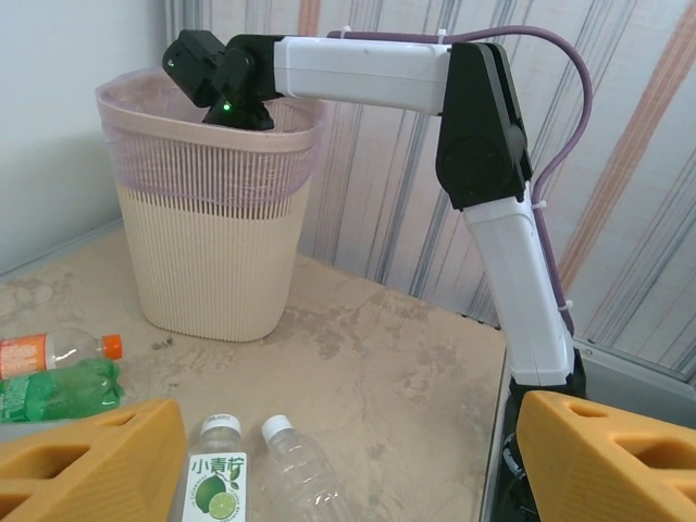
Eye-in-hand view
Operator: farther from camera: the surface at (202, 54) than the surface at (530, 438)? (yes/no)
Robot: yes
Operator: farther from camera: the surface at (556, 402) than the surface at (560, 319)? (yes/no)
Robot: no
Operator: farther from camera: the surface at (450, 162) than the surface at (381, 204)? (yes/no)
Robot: no
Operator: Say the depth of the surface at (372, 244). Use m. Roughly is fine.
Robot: 0.82 m
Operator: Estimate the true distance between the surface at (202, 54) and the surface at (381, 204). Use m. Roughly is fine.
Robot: 0.41 m
